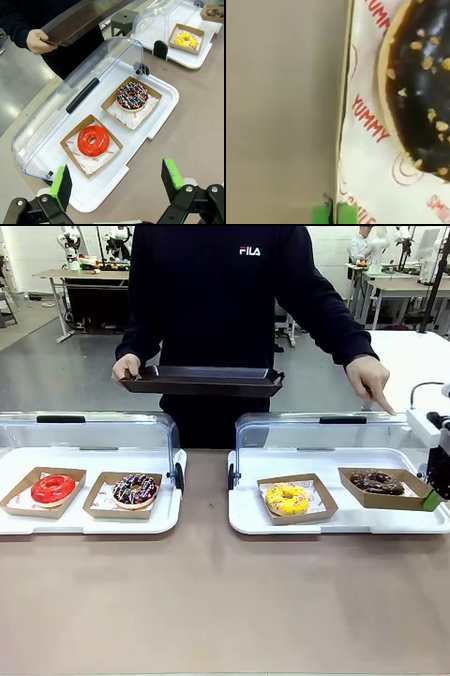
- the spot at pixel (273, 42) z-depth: 0.271 m
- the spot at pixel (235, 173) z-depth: 0.279 m
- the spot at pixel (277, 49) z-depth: 0.271 m
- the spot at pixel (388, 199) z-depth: 0.184 m
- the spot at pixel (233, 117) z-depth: 0.274 m
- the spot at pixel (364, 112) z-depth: 0.172 m
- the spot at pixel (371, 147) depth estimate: 0.176 m
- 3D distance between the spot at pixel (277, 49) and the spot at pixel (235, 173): 0.094 m
